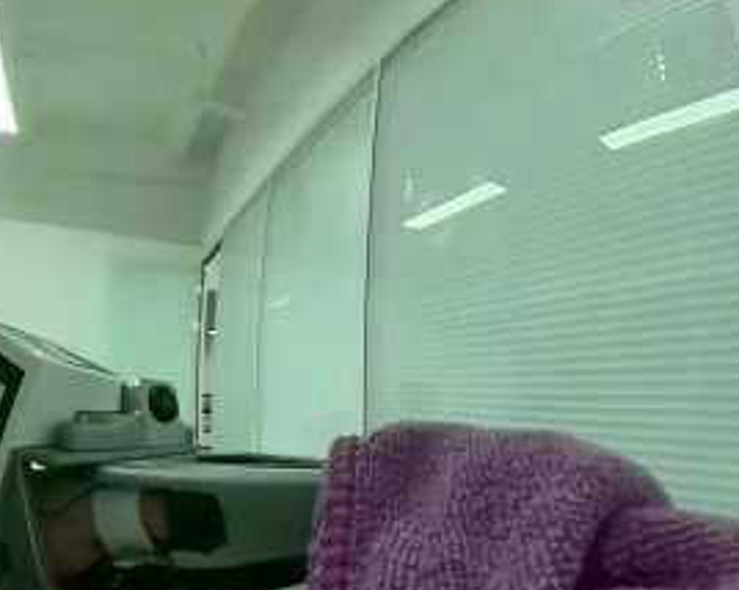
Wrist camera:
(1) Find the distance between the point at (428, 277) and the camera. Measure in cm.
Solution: Around 107.8 centimetres
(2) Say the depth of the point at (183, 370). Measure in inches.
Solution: Around 149.8 inches
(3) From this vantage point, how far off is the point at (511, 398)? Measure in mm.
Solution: Around 789 millimetres
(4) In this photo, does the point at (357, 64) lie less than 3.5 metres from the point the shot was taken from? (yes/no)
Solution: Yes
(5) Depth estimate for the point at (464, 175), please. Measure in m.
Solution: Around 1.015 metres
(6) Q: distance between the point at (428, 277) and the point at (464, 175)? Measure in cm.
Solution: Around 27.4 centimetres
